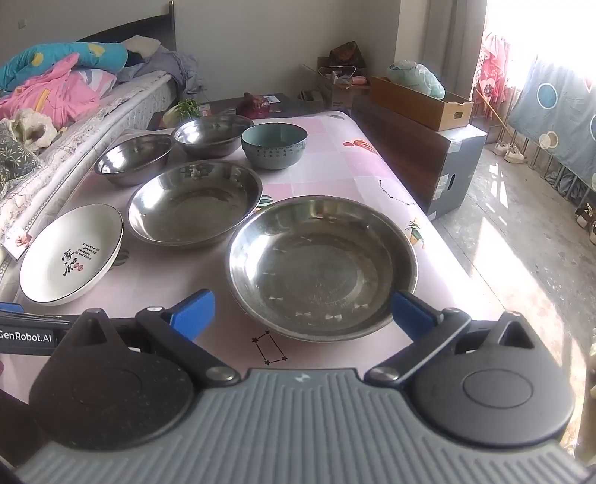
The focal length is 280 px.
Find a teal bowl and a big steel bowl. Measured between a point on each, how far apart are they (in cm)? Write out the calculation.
Teal bowl: pixel (274, 155), depth ≈ 43.7 cm
Big steel bowl: pixel (191, 205), depth ≈ 40.1 cm
Gap across the image ≈ 15.0 cm
Depth gap = 43.7 - 40.1 = 3.6 cm
Straight-line distance = √(gap across the image² + depth gap²) = √(15.0² + 3.6²) = 15.4 cm
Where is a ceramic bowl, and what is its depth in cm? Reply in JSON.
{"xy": [67, 259], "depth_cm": 29.3}
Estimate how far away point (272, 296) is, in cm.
28.3
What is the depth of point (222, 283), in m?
0.299
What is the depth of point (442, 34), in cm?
113.7
